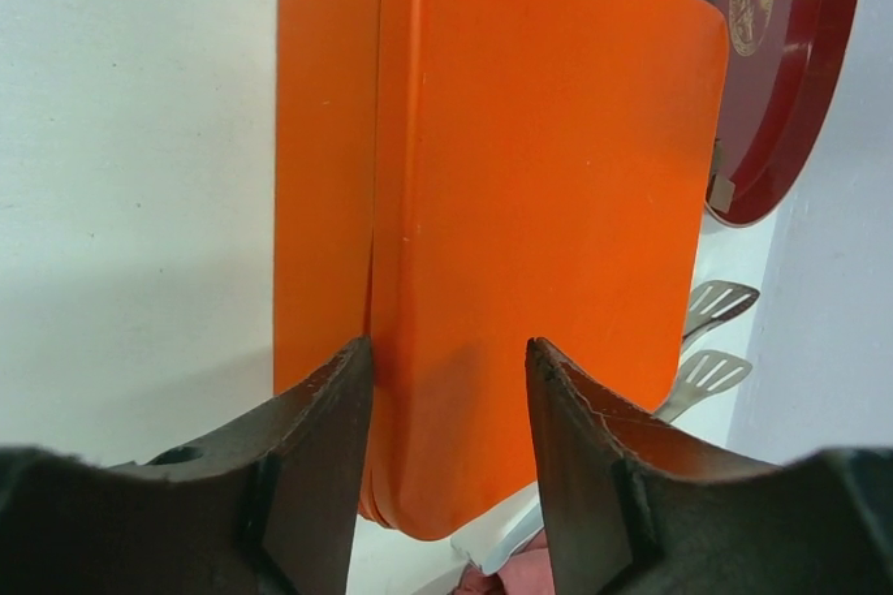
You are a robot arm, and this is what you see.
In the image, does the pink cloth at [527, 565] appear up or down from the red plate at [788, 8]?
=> Down
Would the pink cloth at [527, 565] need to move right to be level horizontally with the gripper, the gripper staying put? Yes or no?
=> No
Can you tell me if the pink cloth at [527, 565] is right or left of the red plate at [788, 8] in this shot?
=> Left
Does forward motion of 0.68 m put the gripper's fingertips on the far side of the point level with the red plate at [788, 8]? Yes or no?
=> Yes
